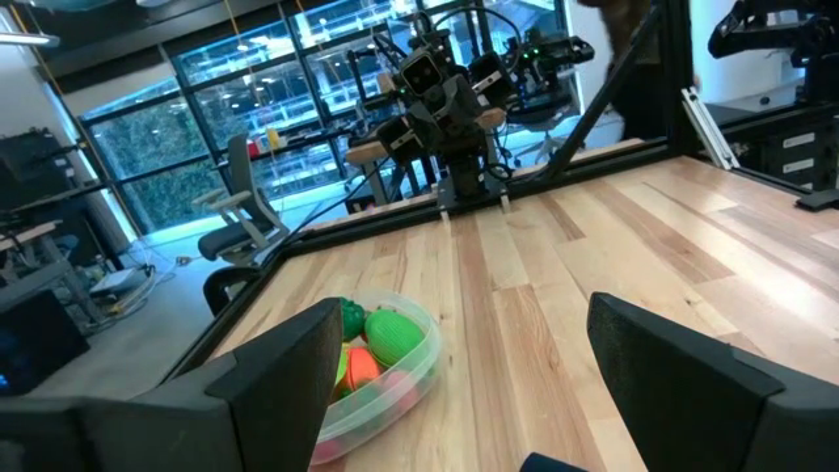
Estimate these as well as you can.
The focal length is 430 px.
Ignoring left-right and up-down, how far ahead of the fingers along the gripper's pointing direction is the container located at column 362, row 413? 142 millimetres
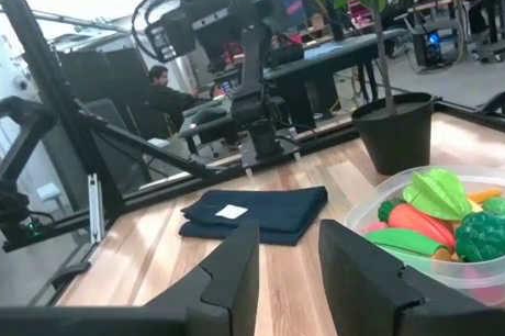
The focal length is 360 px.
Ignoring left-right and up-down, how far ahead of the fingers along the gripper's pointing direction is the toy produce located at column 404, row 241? 178 millimetres
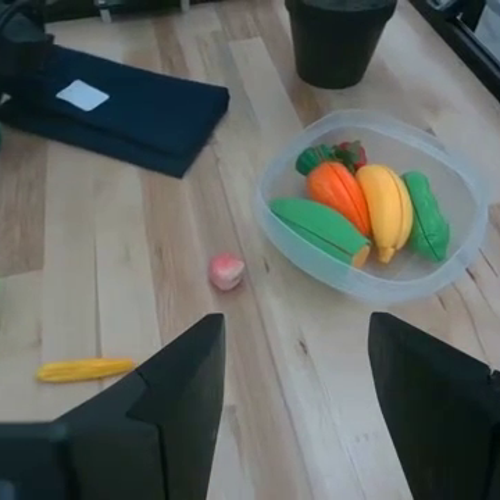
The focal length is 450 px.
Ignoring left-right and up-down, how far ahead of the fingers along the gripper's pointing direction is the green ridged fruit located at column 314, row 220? 235 millimetres
